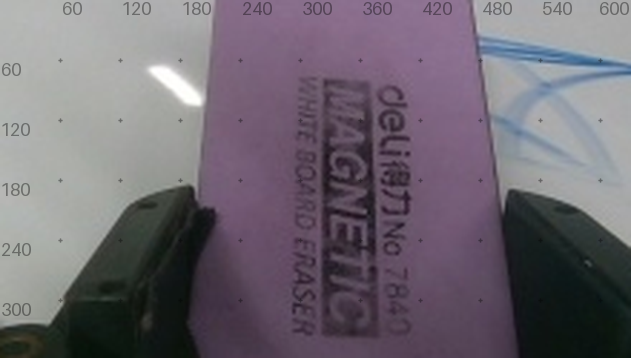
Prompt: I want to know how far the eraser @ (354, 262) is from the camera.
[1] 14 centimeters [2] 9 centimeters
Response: 2

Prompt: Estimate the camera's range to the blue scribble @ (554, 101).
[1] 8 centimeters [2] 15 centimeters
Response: 2

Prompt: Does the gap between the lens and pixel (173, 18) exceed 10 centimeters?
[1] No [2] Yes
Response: 2

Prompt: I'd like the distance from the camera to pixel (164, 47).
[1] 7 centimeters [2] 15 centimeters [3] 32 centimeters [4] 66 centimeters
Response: 2

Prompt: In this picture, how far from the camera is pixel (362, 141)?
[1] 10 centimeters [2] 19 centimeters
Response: 1

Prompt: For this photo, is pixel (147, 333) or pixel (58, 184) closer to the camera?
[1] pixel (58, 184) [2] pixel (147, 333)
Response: 2

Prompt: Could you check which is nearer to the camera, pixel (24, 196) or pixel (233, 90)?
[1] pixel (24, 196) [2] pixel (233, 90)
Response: 2

